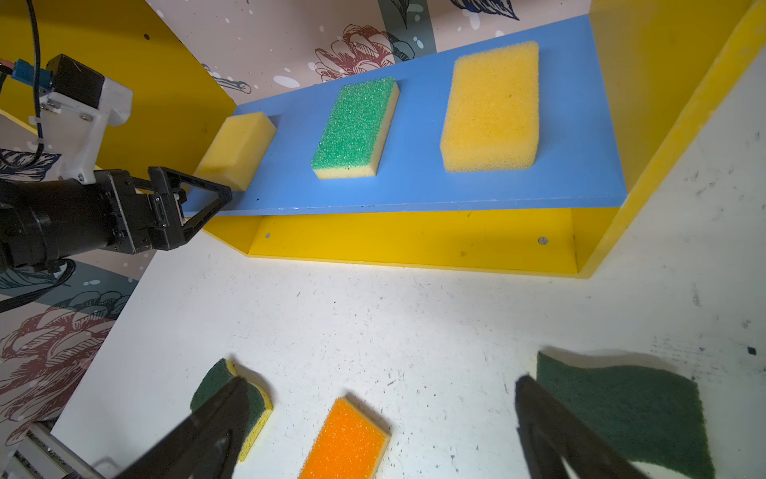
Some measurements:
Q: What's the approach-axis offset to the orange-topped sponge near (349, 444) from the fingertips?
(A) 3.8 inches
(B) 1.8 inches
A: (A) 3.8 inches
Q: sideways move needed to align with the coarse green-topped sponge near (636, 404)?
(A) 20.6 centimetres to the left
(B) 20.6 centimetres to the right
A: (B) 20.6 centimetres to the right
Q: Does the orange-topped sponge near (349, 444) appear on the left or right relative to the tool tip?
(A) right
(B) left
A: (B) left
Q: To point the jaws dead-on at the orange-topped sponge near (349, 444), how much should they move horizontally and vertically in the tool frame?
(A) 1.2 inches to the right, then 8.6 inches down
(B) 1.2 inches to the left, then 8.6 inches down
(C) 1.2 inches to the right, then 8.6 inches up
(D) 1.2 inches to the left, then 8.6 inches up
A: (B) 1.2 inches to the left, then 8.6 inches down
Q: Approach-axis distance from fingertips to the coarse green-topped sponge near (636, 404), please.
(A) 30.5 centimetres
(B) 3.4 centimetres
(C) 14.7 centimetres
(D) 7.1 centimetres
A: (D) 7.1 centimetres
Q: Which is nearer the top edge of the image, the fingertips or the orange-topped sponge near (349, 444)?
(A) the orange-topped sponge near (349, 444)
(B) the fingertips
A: (B) the fingertips
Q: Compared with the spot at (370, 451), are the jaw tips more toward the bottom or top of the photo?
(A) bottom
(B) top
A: (B) top
